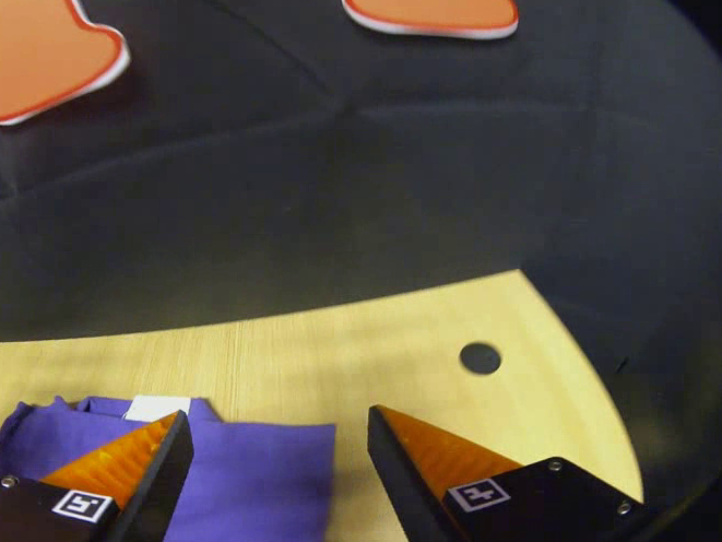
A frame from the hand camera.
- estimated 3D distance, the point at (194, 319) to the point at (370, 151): 337 mm.
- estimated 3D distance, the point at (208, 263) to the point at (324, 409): 221 mm.
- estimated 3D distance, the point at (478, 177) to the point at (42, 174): 423 mm.
